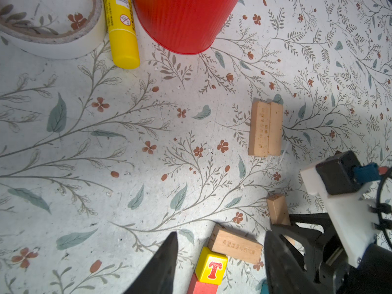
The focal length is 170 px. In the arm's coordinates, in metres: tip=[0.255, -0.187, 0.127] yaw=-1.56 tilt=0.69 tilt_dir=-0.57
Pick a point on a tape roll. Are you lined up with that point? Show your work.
Tape roll: pixel (49, 43)
Where the gripper would land, going straight down: (178, 201)
Gap right in the picture ~ -0.116 m
Gap up in the picture ~ 0.137 m
Picture right, in the arm's axes = (cos(yaw), sin(yaw)) = (cos(-1.56), sin(-1.56)) = (0.011, -1.000)
Picture up, in the arm's axes = (-sin(yaw), cos(yaw)) = (1.000, 0.011)
Move = gap right * picture right + gap up * picture up = -0.116 * (0.011, -1.000) + 0.137 * (1.000, 0.011) = (0.136, 0.118) m
Target = tip + move = (0.255, -0.187) + (0.136, 0.118) = (0.391, -0.069) m
Distance to move = sqrt(0.136**2 + 0.118**2) = 0.180 m
Lined up (within 0.02 m)? 0.180 >= 0.02, so no
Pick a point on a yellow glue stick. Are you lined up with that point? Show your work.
Yellow glue stick: pixel (122, 33)
Where the gripper would land, going straight down: (178, 201)
Gap right in the picture ~ -0.063 m
Gap up in the picture ~ 0.162 m
Picture right, in the arm's axes = (cos(yaw), sin(yaw)) = (cos(-1.56), sin(-1.56)) = (0.011, -1.000)
Picture up, in the arm's axes = (-sin(yaw), cos(yaw)) = (1.000, 0.011)
Move = gap right * picture right + gap up * picture up = -0.063 * (0.011, -1.000) + 0.162 * (1.000, 0.011) = (0.161, 0.065) m
Target = tip + move = (0.255, -0.187) + (0.161, 0.065) = (0.416, -0.122) m
Distance to move = sqrt(0.161**2 + 0.065**2) = 0.174 m
Lined up (within 0.02 m)? 0.174 >= 0.02, so no
